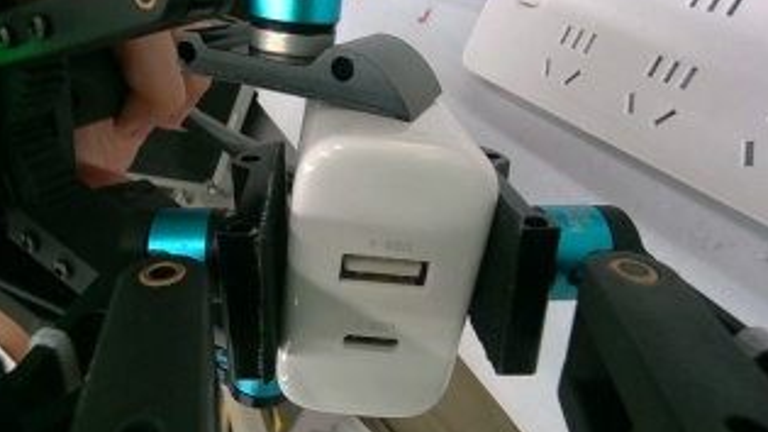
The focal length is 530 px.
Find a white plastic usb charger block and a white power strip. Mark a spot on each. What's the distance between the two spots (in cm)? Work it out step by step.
White plastic usb charger block: at (396, 181), depth: about 6.4 cm
White power strip: at (654, 30), depth: about 18.7 cm
Offset across the image: about 12.4 cm
Depth offset = 18.7 - 6.4 = 12.3 cm
Total distance = sqrt(offset across the image^2 + depth offset^2) = sqrt(12.4^2 + 12.3^2) = 17.5 cm
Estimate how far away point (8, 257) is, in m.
0.112
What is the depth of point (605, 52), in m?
0.201
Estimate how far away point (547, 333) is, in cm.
23.6
